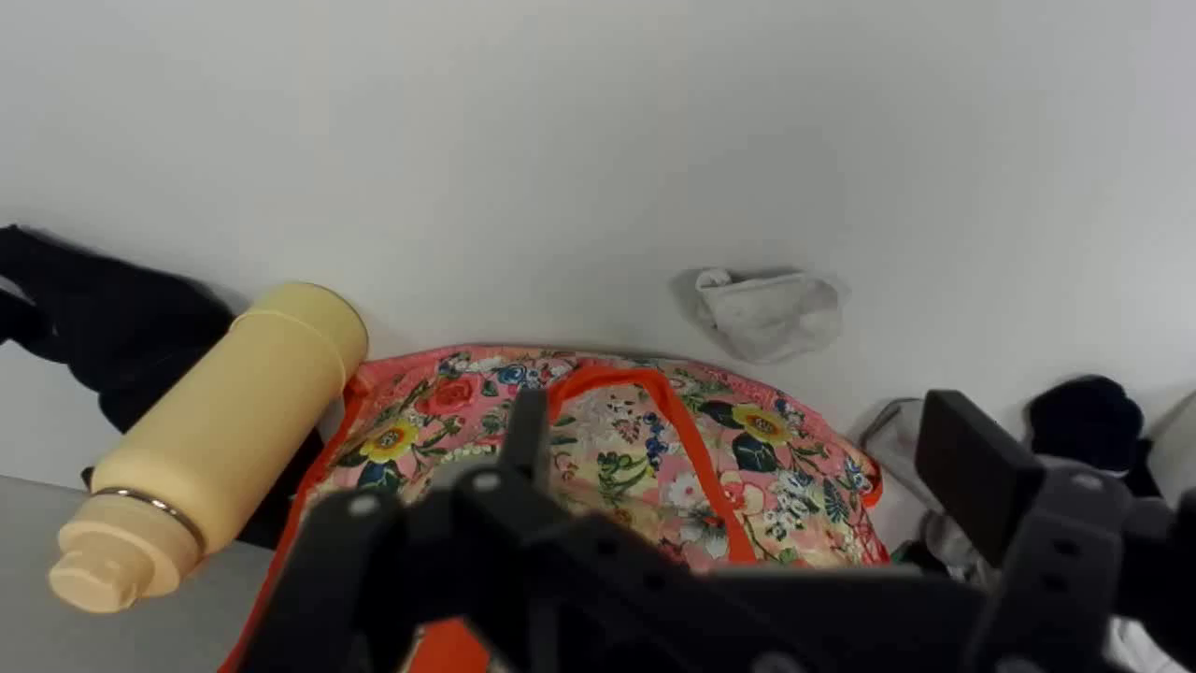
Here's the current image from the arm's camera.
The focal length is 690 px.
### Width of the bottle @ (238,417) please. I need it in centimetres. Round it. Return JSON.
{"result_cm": 9}

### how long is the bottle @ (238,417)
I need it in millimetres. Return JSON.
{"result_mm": 261}

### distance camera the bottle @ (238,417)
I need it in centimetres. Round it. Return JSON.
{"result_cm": 44}

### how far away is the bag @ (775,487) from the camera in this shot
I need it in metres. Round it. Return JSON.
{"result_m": 0.43}

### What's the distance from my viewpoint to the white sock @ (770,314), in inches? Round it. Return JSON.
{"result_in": 19}

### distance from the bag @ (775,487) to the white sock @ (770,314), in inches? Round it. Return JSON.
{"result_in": 5}

